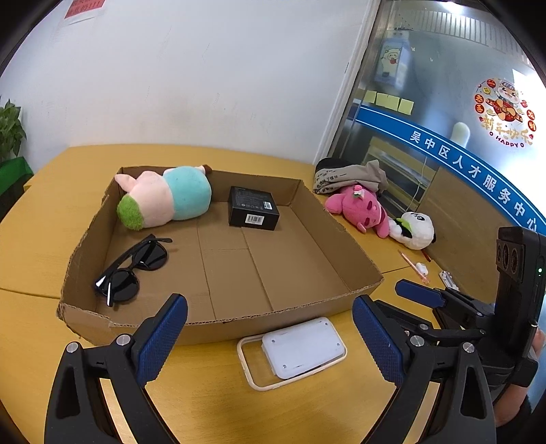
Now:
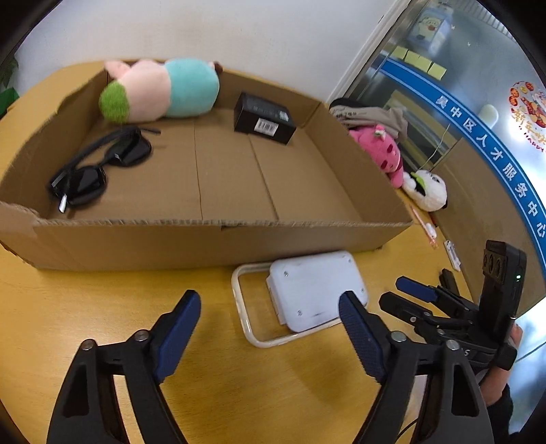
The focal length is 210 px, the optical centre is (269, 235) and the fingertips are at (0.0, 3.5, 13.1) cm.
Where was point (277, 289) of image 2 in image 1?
[268, 352]
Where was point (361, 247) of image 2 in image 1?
[336, 311]
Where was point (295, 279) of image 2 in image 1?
[280, 344]
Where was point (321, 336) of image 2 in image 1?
[303, 382]
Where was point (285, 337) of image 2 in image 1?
[277, 383]
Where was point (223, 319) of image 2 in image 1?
[232, 375]
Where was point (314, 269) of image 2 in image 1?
[296, 335]
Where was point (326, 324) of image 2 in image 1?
[306, 373]
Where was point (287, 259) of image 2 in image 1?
[275, 331]
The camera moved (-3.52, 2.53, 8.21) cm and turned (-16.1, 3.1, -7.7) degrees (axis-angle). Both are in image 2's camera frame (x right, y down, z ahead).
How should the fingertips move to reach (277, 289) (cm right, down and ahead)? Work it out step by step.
Same point in image 1: (268, 352)
Lens distortion: too large to triangulate
Depth by eye ≈ 16.7 cm
Right of the camera = (x - centre x) * depth / focal length = (277 - 269) * 16.7 / 210 = 0.6 cm
Down from the camera = (y - centre y) * depth / focal length = (289 - 235) * 16.7 / 210 = 4.3 cm
From the fingertips = (right, down, depth) - fingertips = (0.6, 4.3, 16.7) - (0.0, 3.5, 13.1) = (0.6, 0.8, 3.6) cm
Between the fingers? no
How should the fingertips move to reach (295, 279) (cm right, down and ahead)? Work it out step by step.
Same point in image 1: (280, 344)
Lens distortion: noticeable, but triangulation still works here
Without the rotation = (280, 344) rotated by (16.1, -3.1, 7.7) degrees = (259, 277)
Parallax in x = 259 - 295 = -36 px
Pixels from centre = 259 - 269 = -10 px
Depth = (focal length * move right - pixels from centre * move ahead) / parallax = (210 * (-3.52) - (-10) * 8.21) / (-36) = (-739.2 - (-82.1)) / (-36) = -657.1 / (-36) = 18.3 cm
Right of the camera = (x - centre x) * depth / focal length = (295 - 269) * 18.3 / 210 = 2.3 cm
Down from the camera = (y - centre y) * depth / focal length = (279 - 235) * 18.3 / 210 = 3.8 cm
From the fingertips = (right, down, depth) - fingertips = (2.3, 3.8, 18.3) - (0.0, 3.5, 13.1) = (2.3, 0.3, 5.2) cm
Between the fingers? no
